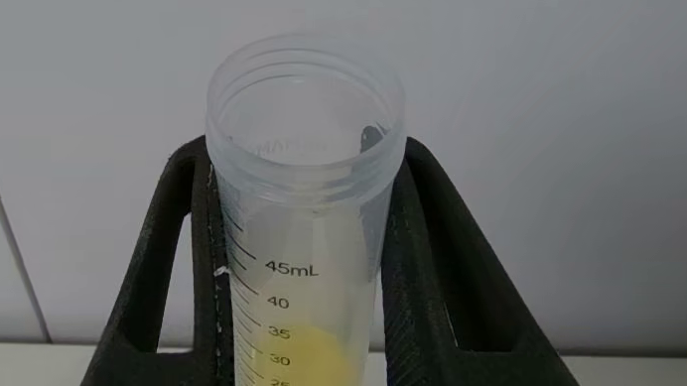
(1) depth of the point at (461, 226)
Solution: It's 4.1 in away.
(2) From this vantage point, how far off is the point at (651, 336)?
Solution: Approximately 16.5 in.
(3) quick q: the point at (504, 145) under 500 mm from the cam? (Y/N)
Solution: Y
